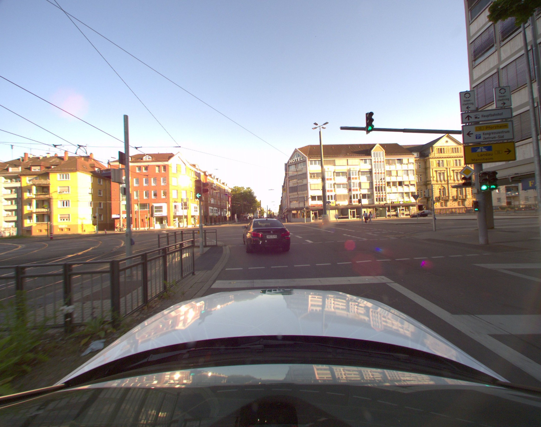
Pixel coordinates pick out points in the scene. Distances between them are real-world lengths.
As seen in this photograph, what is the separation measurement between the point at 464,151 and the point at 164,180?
6058cm

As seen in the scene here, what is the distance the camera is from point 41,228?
47.8m

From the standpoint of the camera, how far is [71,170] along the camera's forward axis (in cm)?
4804

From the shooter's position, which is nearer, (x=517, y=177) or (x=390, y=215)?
(x=517, y=177)

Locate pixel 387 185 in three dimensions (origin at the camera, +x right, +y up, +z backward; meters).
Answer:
(32.14, 7.52, -57.32)

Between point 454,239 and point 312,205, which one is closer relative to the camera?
point 454,239

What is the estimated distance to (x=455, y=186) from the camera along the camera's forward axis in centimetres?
1380

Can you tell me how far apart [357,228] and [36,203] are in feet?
243

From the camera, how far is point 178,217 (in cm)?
5630

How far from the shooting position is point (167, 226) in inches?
1991

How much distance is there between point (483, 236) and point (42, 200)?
3079 inches

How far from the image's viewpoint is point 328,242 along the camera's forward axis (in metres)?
11.2

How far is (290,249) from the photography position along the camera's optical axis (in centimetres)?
851

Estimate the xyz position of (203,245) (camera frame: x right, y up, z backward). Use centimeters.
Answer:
(-372, -173, -1070)

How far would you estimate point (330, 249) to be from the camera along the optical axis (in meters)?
8.92

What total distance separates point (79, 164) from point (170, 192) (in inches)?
931

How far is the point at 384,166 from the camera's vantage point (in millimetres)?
53334

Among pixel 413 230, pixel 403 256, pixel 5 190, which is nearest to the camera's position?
pixel 403 256

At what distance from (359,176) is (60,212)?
7410 cm

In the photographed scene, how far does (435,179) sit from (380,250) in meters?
61.3

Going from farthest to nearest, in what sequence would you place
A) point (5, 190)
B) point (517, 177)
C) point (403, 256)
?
1. point (5, 190)
2. point (517, 177)
3. point (403, 256)

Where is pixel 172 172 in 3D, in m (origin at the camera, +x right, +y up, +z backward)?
(-26.33, 10.01, -52.10)

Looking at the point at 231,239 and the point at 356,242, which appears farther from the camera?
the point at 231,239
